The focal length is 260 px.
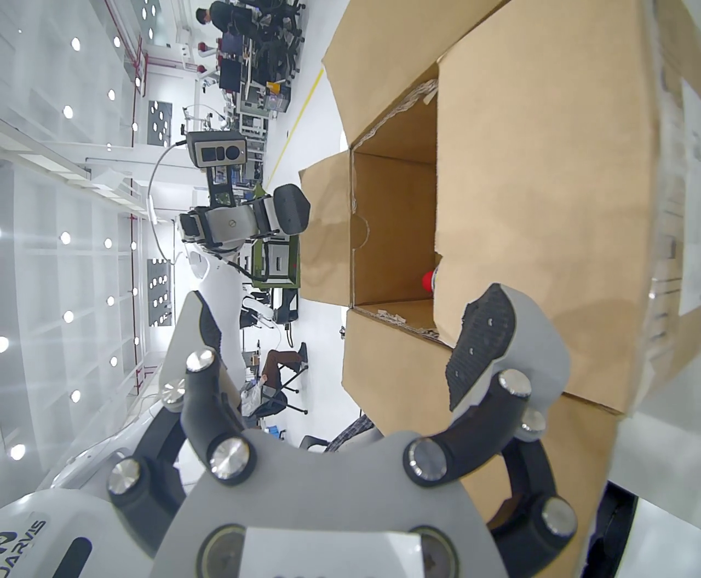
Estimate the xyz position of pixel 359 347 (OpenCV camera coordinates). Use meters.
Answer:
(0.025, 0.093, 0.349)

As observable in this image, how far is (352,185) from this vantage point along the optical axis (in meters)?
0.413

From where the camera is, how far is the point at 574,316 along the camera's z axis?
5.05 inches

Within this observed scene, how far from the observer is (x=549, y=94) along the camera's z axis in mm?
129

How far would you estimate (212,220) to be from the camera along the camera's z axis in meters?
0.298

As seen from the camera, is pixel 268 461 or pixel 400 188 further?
pixel 400 188

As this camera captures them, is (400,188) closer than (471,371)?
No

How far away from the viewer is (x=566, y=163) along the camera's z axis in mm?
126

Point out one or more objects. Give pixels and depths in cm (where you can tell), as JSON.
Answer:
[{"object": "box", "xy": [520, 192], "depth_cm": 15.1}, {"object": "red cap", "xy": [425, 280]}]

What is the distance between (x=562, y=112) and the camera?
0.409ft

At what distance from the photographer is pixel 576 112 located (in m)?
0.118

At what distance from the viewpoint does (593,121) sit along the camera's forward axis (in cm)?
11.2

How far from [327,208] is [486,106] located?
0.315 m

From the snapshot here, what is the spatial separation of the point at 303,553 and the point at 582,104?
0.659 feet

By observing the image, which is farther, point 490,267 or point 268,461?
point 490,267

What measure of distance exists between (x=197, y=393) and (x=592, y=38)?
0.734 feet

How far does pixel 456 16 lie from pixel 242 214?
0.276m

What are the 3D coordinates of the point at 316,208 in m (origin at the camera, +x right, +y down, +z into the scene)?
(-0.045, -0.127, 0.477)
